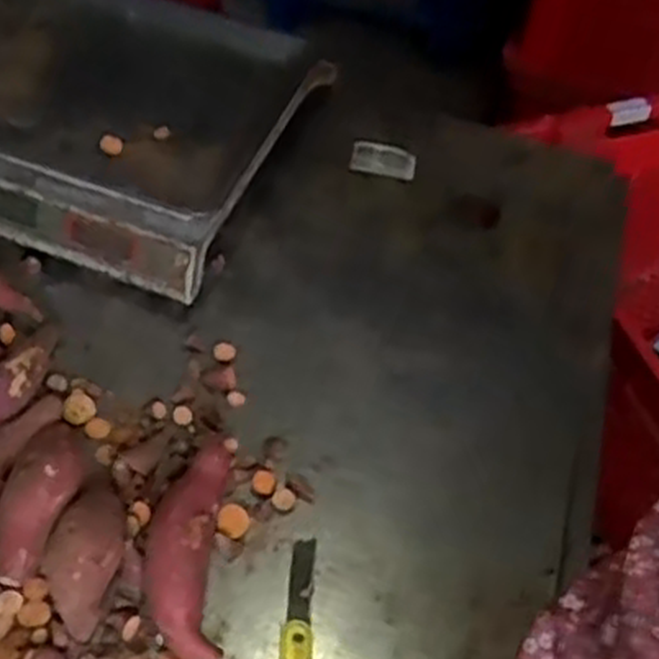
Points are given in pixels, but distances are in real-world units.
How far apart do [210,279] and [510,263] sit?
0.263m

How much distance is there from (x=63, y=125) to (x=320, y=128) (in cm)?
25.2

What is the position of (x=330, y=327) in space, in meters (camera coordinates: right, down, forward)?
(0.000, -0.002, 0.734)

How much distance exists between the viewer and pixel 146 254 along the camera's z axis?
702 mm

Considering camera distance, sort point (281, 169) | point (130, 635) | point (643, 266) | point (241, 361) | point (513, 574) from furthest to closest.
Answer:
point (643, 266), point (281, 169), point (241, 361), point (513, 574), point (130, 635)

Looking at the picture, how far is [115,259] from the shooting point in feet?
2.332

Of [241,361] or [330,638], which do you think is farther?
[241,361]

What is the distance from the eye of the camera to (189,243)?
27.16 inches

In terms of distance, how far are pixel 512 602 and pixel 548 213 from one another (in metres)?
0.368

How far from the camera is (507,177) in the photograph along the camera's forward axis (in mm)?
854

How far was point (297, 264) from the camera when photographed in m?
0.782

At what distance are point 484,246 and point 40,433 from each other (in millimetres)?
413

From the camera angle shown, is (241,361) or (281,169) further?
(281,169)

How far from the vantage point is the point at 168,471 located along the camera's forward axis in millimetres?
636

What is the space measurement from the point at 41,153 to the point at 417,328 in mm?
326

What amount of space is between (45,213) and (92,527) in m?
0.263

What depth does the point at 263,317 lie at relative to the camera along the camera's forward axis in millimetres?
738

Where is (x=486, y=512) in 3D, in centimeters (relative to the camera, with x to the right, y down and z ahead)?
(10.9, 12.8, 66.8)

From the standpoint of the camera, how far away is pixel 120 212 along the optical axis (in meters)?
0.703

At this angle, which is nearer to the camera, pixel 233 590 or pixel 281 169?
pixel 233 590

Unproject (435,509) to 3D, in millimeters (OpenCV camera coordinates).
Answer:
(73, 125, 661)

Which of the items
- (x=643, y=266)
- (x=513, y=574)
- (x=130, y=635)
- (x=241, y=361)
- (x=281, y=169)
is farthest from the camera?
(x=643, y=266)

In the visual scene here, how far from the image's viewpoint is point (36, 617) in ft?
1.862
